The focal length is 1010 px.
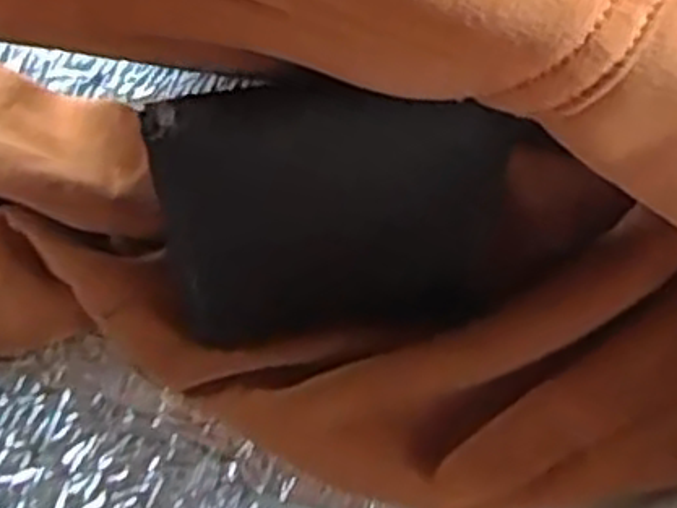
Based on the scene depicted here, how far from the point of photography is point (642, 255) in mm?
308

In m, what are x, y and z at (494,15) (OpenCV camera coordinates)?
(0.029, -0.044, 0.186)

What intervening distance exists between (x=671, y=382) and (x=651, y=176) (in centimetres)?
11.0

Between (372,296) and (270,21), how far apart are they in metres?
0.117

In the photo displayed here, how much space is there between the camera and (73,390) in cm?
33.1

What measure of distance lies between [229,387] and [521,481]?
0.303 ft

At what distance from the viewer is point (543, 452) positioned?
307 mm

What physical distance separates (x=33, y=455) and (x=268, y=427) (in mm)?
78

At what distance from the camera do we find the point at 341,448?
31.0 cm

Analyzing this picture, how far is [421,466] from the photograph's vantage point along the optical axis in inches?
12.19

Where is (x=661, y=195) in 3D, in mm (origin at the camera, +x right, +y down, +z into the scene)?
(69, -13, 218)

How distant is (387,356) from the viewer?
0.315 m

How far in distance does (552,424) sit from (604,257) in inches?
2.09

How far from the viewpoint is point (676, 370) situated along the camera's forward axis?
304 millimetres

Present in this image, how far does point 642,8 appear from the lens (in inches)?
7.51

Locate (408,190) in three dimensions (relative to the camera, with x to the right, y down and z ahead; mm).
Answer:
(18, -16, 260)

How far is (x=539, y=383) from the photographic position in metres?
0.311
